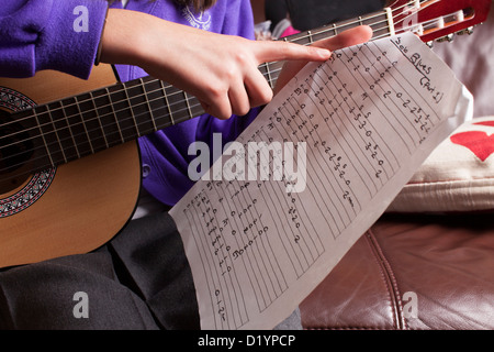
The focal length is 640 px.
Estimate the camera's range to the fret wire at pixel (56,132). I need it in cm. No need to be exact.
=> 71 centimetres
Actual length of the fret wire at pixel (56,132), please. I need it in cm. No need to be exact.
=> 7 centimetres
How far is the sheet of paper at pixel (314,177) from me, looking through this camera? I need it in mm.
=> 510 millimetres
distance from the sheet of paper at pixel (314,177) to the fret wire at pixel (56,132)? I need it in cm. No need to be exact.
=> 34 centimetres
